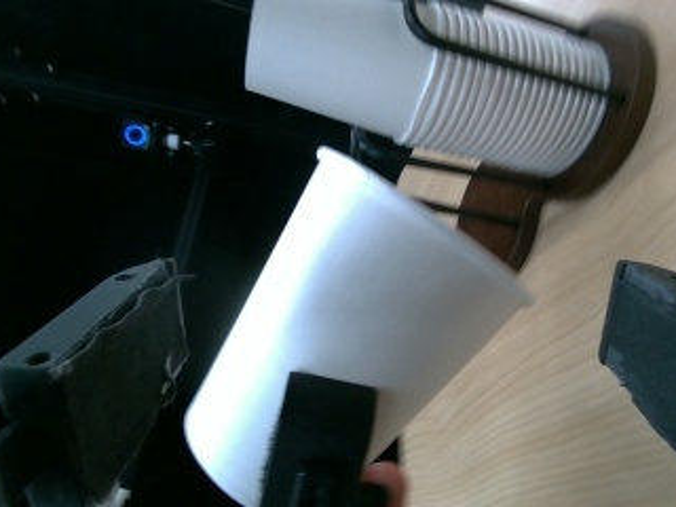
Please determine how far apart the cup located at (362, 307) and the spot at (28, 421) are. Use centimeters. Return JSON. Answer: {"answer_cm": 6.8}
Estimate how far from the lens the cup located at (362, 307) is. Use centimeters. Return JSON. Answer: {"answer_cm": 11.0}
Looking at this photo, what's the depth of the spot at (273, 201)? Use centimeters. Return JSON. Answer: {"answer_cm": 144.9}
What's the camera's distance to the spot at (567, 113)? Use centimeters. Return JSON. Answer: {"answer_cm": 23.3}
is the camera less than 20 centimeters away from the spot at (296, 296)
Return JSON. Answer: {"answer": true}
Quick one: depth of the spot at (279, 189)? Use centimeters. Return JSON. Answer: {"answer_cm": 144.8}
